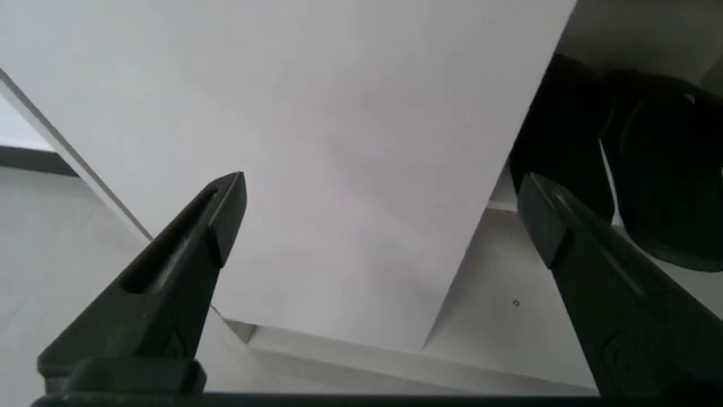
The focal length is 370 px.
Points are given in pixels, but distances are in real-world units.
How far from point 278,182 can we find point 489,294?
320mm

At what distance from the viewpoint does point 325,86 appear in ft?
0.70

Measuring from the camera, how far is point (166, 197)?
335mm

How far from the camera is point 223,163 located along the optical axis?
283mm

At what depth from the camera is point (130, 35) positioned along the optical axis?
0.21 meters

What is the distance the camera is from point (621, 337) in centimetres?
8.0

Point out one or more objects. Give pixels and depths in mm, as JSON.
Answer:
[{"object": "black slippers", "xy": [654, 158], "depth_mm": 303}]

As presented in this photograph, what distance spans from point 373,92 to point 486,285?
352 mm

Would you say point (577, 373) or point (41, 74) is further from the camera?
point (577, 373)

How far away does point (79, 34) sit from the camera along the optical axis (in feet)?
0.72

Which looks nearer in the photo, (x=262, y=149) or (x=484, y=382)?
(x=262, y=149)

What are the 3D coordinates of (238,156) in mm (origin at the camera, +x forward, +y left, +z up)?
(274, 90, 34)

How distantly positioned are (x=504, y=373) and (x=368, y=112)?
378 millimetres

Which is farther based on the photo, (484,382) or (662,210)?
(484,382)

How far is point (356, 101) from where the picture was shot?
21.8cm

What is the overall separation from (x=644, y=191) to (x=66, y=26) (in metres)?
0.42

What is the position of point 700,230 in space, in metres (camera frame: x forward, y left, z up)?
(0.273, -0.254, -0.021)

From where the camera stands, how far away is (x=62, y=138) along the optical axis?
0.968 feet
